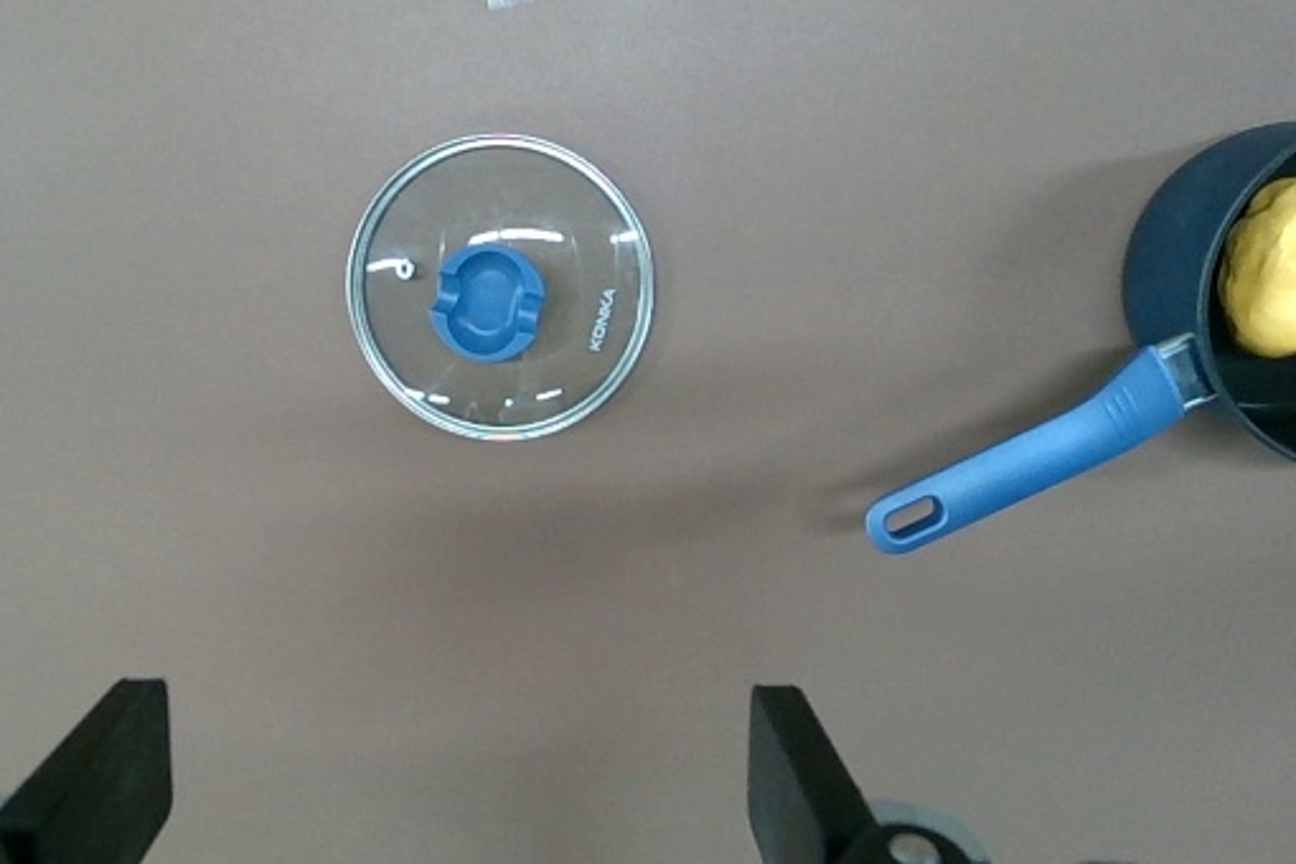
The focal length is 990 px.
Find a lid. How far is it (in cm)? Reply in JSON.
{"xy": [499, 257], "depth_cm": 49.6}
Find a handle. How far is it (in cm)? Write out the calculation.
Location: (1160, 384)
Edges: (878, 546), (1196, 366)
Size in the image = √((1196 - 878)² + (546 - 366)²) = 365 px
True size ≈ 17.0 cm
Distance = focal length · true size / size in the image = 990 · 17.0 / 365 = 46.1 cm
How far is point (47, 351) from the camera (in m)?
0.577
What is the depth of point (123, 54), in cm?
54.4
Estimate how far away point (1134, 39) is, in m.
0.501
